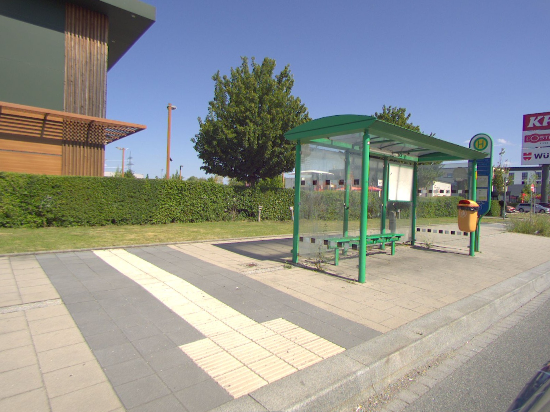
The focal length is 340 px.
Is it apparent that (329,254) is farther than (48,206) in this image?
No

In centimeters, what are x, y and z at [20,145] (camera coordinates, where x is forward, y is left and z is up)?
(1365, 1019, 235)

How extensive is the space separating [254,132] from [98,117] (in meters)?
7.22

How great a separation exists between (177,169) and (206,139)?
5099cm

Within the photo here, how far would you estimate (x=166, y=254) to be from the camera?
6616 mm

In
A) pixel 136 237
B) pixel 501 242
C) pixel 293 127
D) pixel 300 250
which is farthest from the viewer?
pixel 501 242

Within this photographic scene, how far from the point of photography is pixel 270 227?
36.7 ft

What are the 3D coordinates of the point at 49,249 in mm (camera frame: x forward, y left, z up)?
(6403, 4220, -782)

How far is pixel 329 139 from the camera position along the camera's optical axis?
6.71m

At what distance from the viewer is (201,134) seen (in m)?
13.7

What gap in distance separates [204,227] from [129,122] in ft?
25.4

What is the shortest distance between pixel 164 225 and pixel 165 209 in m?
0.65

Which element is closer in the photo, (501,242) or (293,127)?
(293,127)

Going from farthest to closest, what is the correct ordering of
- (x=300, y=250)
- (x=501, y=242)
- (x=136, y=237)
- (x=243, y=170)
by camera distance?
(x=243, y=170) → (x=501, y=242) → (x=136, y=237) → (x=300, y=250)

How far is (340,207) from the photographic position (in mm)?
17519

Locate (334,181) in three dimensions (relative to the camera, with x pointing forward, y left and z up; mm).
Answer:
(5723, -991, 392)

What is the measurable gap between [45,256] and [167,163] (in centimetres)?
1314

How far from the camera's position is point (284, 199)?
571 inches

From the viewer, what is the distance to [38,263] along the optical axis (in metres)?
5.40

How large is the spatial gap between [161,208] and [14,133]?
756cm

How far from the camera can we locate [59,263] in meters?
5.39

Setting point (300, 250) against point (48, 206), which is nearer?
point (300, 250)

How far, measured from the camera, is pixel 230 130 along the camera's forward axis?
12309mm
